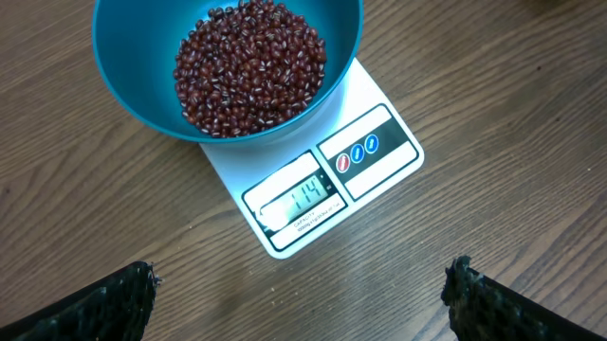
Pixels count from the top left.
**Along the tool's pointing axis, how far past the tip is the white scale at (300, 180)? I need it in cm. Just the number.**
15.0

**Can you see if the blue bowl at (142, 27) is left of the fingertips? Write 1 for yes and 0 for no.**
1

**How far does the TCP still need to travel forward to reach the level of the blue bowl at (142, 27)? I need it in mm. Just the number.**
173

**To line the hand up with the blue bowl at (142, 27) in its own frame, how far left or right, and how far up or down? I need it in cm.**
11.7 to the left, then 6.8 up

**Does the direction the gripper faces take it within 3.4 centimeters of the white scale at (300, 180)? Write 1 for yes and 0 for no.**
0

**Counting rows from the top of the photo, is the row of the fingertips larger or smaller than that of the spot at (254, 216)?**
larger

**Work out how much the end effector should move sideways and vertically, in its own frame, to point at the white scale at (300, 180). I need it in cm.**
0.3 to the left, then 4.4 down

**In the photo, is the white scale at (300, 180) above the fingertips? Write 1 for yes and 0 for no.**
1

